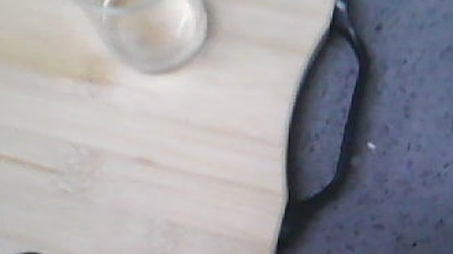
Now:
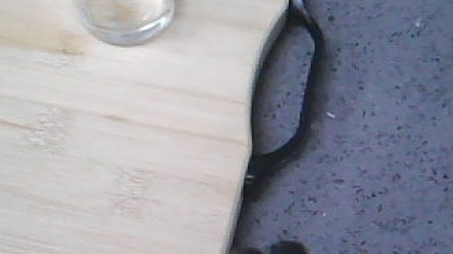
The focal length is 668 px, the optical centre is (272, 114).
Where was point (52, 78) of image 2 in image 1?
[78, 113]
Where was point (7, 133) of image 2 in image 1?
[35, 177]
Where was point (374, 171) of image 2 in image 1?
[416, 216]
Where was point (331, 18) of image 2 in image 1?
[379, 27]
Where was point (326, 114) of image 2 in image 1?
[368, 145]
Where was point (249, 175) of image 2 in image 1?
[284, 228]
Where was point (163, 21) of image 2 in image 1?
[195, 44]
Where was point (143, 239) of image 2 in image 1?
out of view
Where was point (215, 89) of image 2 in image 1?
[250, 128]
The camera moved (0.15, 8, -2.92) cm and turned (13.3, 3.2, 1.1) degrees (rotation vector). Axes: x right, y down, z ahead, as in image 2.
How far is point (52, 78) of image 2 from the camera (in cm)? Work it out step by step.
In image 1: (78, 113)
Lens distortion: small
Without the rotation = (78, 113) rotated by (-13.3, -3.2, -1.1) degrees = (32, 277)
Disparity in y = 277 - 78 = 199 px
Pixels from centre = 277 - 114 = 163 px
Depth = (focal length * move down - pixels from centre * move ahead) / disparity = (668 * 8 - 163 * (-2.92)) / 199 = (5344 - (-475.96)) / 199 = 5819.96 / 199 = 29.2 cm
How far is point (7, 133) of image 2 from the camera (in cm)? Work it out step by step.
In image 1: (35, 177)
Lens distortion: small
Without the rotation = (35, 177) rotated by (-13.3, -3.2, -1.1) degrees = (-19, 349)
Disparity in y = 349 - 133 = 216 px
Pixels from centre = 349 - 114 = 235 px
Depth = (focal length * move down - pixels from centre * move ahead) / disparity = (668 * 8 - 235 * (-2.92)) / 216 = (5344 - (-686.2)) / 216 = 6030.2 / 216 = 27.9 cm
